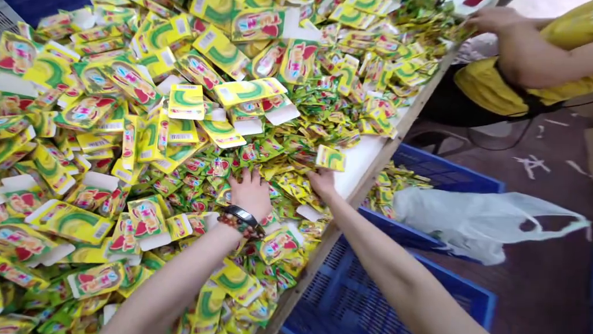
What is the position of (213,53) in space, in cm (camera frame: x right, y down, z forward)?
(-14.8, -28.3, 30.0)

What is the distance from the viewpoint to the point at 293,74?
36.1cm

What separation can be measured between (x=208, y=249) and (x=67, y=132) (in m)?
0.341

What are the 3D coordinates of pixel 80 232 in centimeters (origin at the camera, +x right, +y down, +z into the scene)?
(-35.0, 15.2, 19.6)

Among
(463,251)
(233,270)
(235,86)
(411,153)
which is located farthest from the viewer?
(411,153)

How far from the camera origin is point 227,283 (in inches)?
13.05

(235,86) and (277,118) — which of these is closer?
(235,86)

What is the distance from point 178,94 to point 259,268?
0.478m

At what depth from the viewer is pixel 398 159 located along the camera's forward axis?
4.416 feet

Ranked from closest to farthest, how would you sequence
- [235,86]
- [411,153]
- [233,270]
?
[235,86] → [233,270] → [411,153]

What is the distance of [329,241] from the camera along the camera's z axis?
19.33 inches

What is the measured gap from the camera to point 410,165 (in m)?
1.333

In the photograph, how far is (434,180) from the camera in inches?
54.77

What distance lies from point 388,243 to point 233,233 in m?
0.245

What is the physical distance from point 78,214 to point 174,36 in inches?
18.17

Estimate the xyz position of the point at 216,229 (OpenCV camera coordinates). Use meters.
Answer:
(-0.117, 0.125, 0.253)

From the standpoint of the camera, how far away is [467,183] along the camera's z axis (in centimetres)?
134.4

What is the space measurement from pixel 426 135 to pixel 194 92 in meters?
2.051

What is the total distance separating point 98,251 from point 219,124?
386mm

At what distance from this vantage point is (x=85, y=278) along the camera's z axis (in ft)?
0.666

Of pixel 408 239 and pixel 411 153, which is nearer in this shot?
pixel 408 239

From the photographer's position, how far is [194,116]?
0.238 meters

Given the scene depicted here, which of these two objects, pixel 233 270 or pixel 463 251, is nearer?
pixel 233 270
